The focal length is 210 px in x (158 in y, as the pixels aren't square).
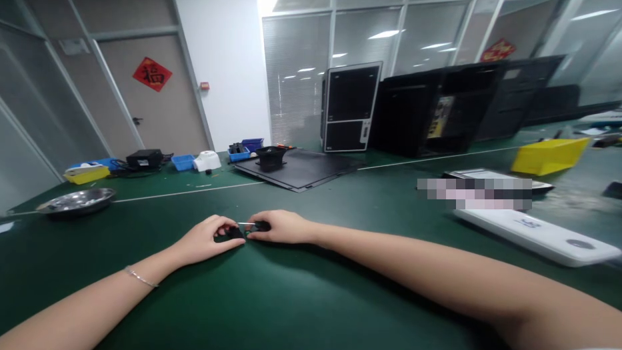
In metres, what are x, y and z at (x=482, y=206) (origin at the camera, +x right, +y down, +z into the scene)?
(0.348, 0.093, 0.568)

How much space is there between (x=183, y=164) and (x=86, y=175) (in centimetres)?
42.2

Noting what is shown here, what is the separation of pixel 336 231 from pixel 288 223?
7.3 centimetres

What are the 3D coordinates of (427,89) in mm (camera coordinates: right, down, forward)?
(331, -341, 803)

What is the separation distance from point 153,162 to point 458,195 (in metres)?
1.112

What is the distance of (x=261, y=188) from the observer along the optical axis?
606 millimetres

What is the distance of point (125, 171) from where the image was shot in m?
0.789

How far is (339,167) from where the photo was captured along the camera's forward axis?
0.818 meters

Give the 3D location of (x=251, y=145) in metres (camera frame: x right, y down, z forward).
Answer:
(-0.289, -0.195, 1.007)

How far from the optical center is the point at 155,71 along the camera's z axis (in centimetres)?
223.6

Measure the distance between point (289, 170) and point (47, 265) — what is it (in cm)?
87.5

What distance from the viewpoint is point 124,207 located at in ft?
1.559

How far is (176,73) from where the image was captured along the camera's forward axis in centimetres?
235.1

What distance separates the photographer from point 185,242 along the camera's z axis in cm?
28.3

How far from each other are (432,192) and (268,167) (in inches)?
18.62

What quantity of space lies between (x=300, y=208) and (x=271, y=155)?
1.208ft

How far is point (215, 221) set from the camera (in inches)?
13.70

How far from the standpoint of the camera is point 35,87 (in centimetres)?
157.8
